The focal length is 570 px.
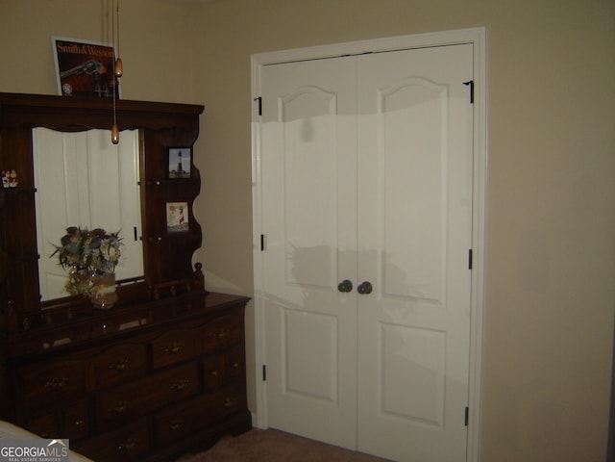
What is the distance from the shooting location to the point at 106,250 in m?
2.79

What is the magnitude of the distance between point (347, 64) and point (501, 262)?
4.10 ft

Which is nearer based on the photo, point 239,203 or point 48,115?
point 48,115

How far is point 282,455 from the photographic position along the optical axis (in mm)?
3078

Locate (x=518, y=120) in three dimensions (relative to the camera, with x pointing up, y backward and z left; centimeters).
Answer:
(49, -256, -94)

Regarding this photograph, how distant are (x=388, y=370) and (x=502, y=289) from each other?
741mm

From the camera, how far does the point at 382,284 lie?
9.73ft

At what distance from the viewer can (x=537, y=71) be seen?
2.51 m

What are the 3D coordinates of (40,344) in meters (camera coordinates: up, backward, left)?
(-0.48, -2.44, 1.13)

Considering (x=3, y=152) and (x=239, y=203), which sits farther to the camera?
(x=239, y=203)

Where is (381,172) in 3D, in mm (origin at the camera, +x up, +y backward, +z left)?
(295, -2916, -373)

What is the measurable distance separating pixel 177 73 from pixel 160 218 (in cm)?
87

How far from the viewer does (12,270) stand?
2.59m

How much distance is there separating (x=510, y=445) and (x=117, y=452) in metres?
1.83

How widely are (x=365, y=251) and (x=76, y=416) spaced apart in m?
1.56

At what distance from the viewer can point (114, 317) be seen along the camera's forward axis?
9.26 ft

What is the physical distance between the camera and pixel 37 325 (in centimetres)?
261

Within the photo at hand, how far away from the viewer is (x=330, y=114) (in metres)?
3.02

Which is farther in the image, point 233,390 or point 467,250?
point 233,390

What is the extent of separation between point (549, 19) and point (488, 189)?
764mm

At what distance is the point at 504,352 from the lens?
8.78ft
